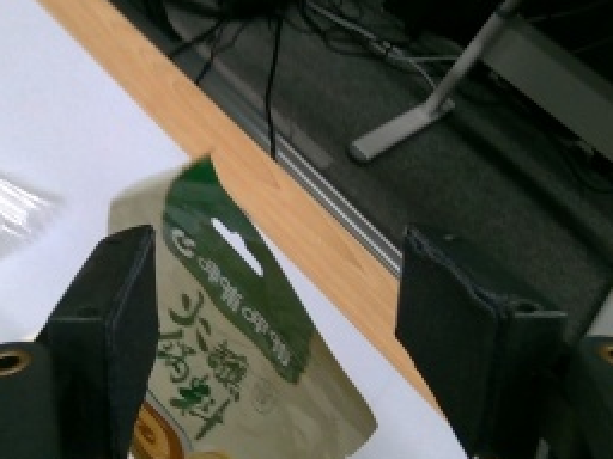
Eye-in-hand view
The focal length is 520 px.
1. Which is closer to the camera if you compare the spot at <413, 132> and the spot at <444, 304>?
The spot at <444, 304>.
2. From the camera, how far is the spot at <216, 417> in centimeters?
Around 20.1 centimeters.
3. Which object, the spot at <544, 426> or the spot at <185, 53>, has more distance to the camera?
The spot at <185, 53>.
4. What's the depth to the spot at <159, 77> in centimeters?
Around 44.8 centimeters.
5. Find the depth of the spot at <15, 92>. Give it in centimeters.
Around 35.8 centimeters.
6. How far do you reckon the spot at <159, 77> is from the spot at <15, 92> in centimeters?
Around 12.7 centimeters.
